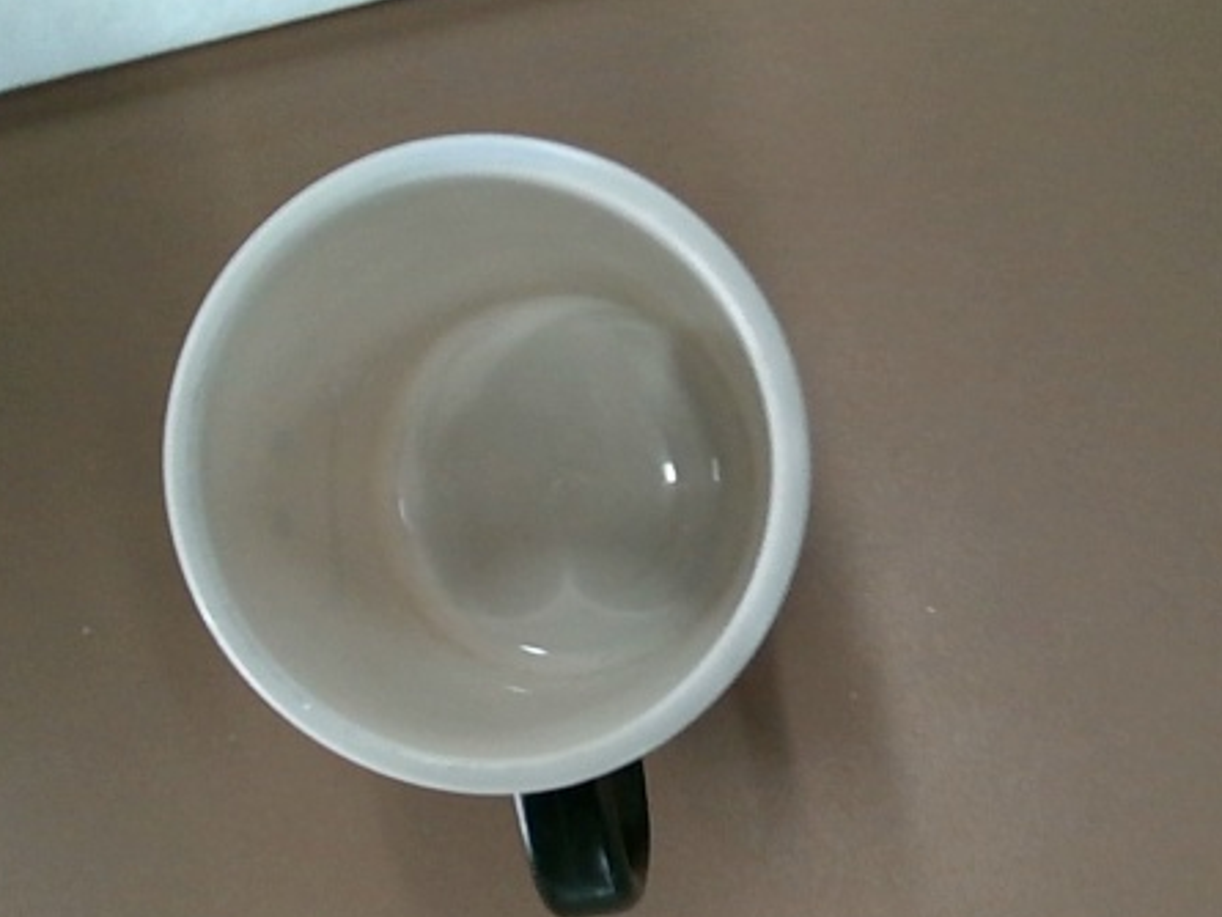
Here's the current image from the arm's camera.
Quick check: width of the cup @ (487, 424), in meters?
0.097 m
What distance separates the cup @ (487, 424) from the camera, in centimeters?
24.0 cm
